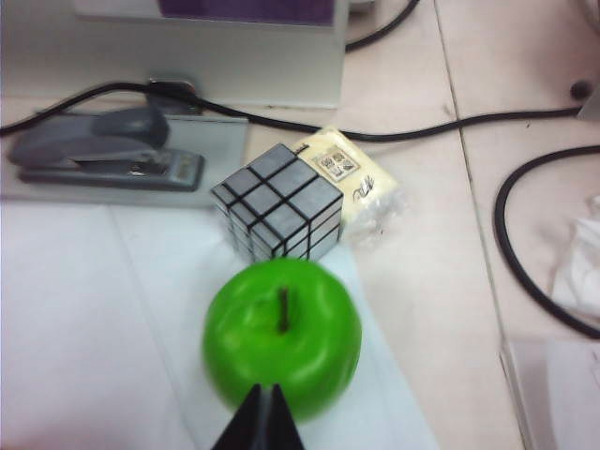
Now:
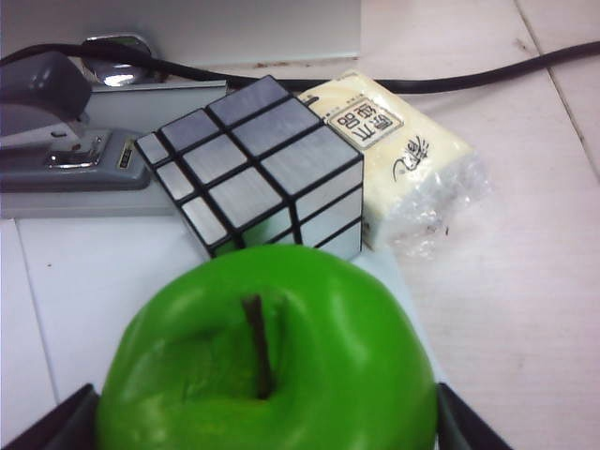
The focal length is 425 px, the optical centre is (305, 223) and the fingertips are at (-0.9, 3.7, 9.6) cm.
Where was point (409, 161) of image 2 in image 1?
[362, 191]
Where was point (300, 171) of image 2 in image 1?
[310, 204]
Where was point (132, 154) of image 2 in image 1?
[187, 168]
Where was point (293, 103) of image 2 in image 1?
[299, 163]
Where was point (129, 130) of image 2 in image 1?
[184, 151]
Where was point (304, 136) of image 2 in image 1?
[309, 183]
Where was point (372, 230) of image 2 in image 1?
[340, 230]
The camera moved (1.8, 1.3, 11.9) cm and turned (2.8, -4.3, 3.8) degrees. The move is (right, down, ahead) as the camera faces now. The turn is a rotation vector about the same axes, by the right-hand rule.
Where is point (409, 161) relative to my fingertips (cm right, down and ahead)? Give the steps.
In image 1: (362, 191)
Lens distortion: small
Without the rotation = (362, 191) rotated by (-2.8, 4.3, -3.8) degrees = (393, 207)
Parallax in y = 207 − 161 = 46 px
Pixels from centre = 207 − 223 = -16 px
Depth = (focal length × move down − pixels from centre × move ahead) ÷ parallax = (425 × 1.3 − (-16) × 11.9) ÷ 46 = (552.5 − (-190.4)) ÷ 46 = 742.9 ÷ 46 = 16.1 cm
Right of the camera = (x − centre x) × depth ÷ focal length = (409 − 305) × 16.1 ÷ 425 = 3.9 cm
Down from the camera = (y − centre y) × depth ÷ focal length = (161 − 223) × 16.1 ÷ 425 = -2.3 cm
From the fingertips = (right, down, depth) − fingertips = (3.9, -2.3, 16.1) − (-0.9, 3.7, 9.6) = (4.8, -6.0, 6.5) cm
Is that point where the fingertips would close? no
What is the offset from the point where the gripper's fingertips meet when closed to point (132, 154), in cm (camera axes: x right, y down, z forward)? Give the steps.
In image 1: (187, 168)
Lens distortion: small
Without the rotation = (187, 168) rotated by (-2.8, 4.3, -3.8) degrees = (219, 196)
Parallax in x = 219 − 132 = 87 px
Pixels from centre = 219 − 305 = -86 px
Depth = (focal length × move right − pixels from centre × move ahead) ÷ parallax = (425 × 1.8 − (-86) × 11.9) ÷ 87 = (765 − (-1023.4)) ÷ 87 = 1788.4 ÷ 87 = 20.6 cm
Right of the camera = (x − centre x) × depth ÷ focal length = (132 − 305) × 20.6 ÷ 425 = -8.4 cm
Down from the camera = (y − centre y) × depth ÷ focal length = (154 − 223) × 20.6 ÷ 425 = -3.3 cm
From the fingertips = (right, down, depth) − fingertips = (-8.4, -3.3, 20.6) − (-0.9, 3.7, 9.6) = (-7.5, -7.0, 11.0) cm
Is that point where the fingertips would close? no
